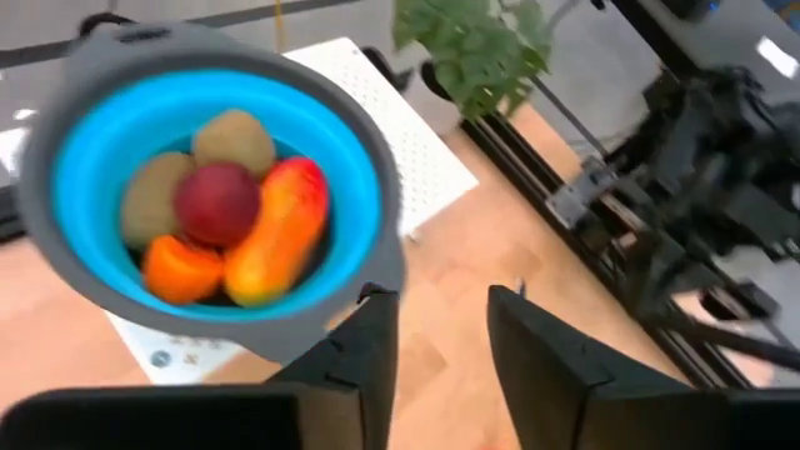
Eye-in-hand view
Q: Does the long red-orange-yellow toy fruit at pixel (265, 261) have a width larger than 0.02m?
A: Yes
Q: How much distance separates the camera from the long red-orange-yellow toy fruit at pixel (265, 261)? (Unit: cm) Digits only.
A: 24
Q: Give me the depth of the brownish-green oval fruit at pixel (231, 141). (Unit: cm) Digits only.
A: 26
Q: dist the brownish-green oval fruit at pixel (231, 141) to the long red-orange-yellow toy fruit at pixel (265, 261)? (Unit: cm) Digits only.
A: 8
